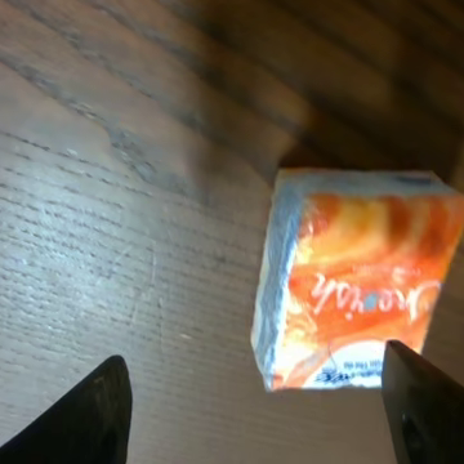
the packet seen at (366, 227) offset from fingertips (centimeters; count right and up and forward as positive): (+3.2, +2.7, +2.7)
